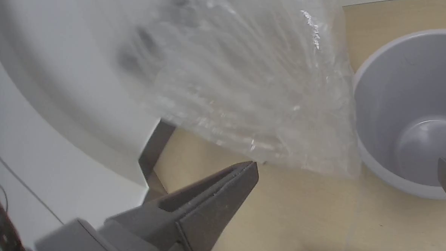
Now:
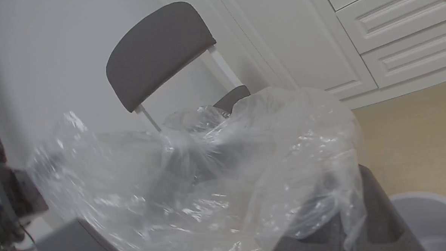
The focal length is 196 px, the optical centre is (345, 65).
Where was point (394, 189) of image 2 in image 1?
hidden
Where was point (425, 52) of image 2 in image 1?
out of view
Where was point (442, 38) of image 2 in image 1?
out of view
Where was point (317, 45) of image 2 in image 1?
out of view
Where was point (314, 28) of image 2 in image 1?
out of view
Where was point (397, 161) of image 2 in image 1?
hidden
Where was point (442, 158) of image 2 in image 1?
out of view
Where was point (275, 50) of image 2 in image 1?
out of view
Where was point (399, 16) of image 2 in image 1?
out of view
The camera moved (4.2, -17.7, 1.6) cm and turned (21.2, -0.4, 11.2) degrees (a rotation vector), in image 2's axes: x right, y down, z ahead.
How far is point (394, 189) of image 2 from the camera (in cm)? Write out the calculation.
Same point in image 1: hidden, so can't triangulate
Depth ≈ 50.5 cm
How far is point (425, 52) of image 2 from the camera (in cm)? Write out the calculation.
Same point in image 1: out of view, so can't triangulate
Depth ≈ 68.5 cm
